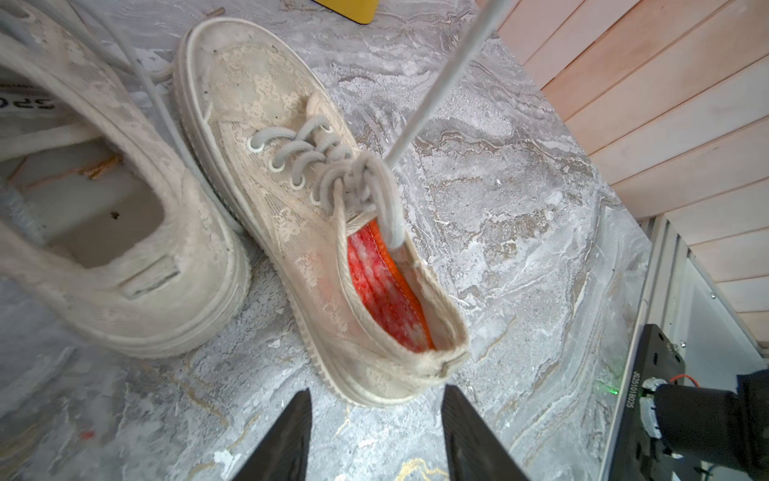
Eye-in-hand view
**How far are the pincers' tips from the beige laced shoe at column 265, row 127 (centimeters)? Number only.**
13.8

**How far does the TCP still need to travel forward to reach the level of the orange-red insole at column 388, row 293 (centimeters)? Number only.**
5.4

